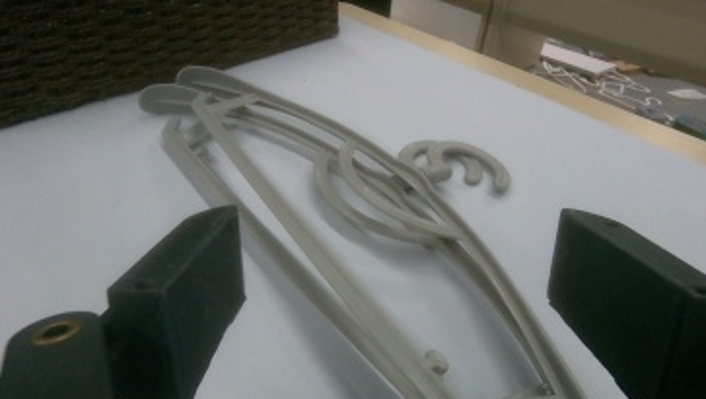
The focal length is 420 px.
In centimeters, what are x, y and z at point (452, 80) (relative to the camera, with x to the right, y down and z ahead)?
(10.6, -12.6, 45.0)

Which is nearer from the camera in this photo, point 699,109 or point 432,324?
point 432,324

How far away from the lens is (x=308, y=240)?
10.39 inches

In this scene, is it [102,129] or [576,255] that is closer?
[576,255]

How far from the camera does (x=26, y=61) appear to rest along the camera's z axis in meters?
0.330

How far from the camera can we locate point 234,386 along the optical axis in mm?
192

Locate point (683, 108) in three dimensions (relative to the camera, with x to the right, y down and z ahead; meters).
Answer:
(1.505, -0.416, 1.896)

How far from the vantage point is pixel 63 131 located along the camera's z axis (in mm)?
342

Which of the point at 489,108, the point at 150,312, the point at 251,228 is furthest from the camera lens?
the point at 489,108

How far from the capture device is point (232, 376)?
196mm

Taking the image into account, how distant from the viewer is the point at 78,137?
1.106ft

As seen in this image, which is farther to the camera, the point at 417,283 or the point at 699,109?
the point at 699,109

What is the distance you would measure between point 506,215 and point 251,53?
0.320 meters

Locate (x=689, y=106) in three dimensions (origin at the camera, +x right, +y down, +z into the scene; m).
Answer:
(1.543, -0.428, 1.910)

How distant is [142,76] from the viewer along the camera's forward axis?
0.394m

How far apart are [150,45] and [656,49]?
159.4 cm

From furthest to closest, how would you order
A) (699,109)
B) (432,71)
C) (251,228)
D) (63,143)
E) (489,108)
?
(699,109), (432,71), (489,108), (63,143), (251,228)

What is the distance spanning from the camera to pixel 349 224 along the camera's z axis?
27.6 cm

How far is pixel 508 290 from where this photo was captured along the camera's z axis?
0.697 ft

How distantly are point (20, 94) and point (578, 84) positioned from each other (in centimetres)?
224.1

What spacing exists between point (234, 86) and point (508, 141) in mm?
242

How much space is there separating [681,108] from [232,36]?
219.5cm

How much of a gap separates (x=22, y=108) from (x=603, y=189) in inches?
18.30
